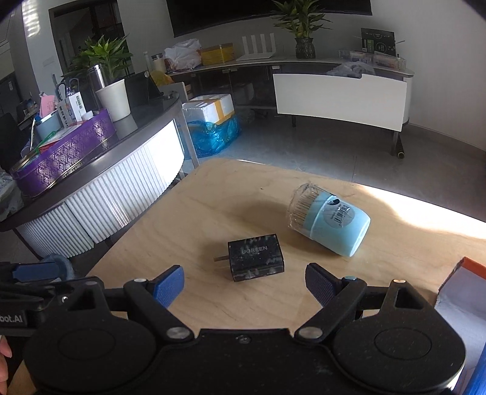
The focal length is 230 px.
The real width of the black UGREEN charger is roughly 4 cm.
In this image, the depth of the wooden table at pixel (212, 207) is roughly 26 cm.
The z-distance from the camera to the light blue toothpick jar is 17 cm.
